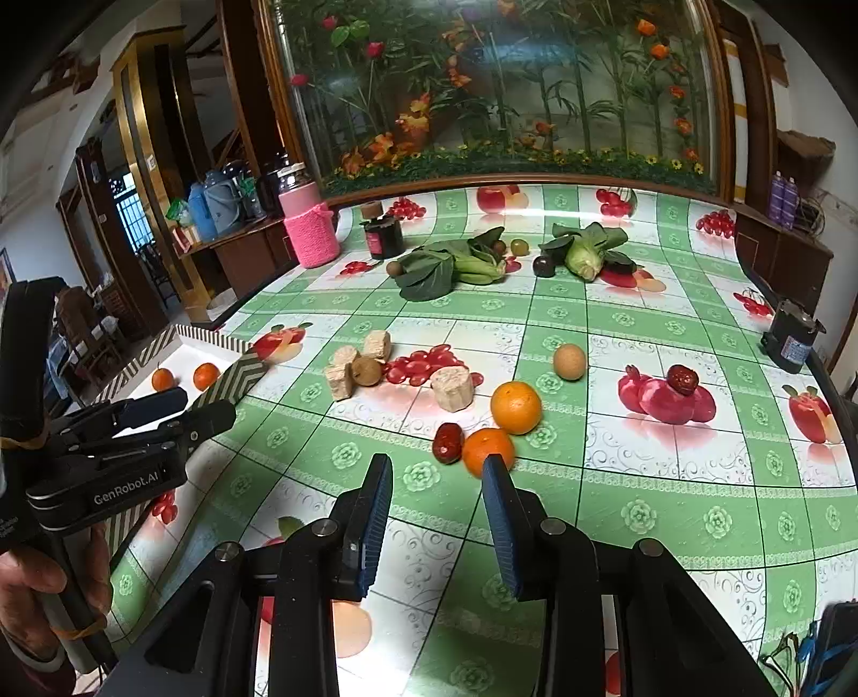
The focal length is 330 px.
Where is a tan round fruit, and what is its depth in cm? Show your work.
Location: (570, 361)
Opposite edges: (569, 343), (569, 380)
Size in the image = 380 − 343 = 37 px
Physical size ≈ 2.7 cm
Depth = focal length × physical size ÷ size in the image = 330 × 2.7 ÷ 37 = 24.1 cm
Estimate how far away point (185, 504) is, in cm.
20.1
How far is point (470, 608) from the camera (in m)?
0.134
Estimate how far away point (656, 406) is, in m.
0.203
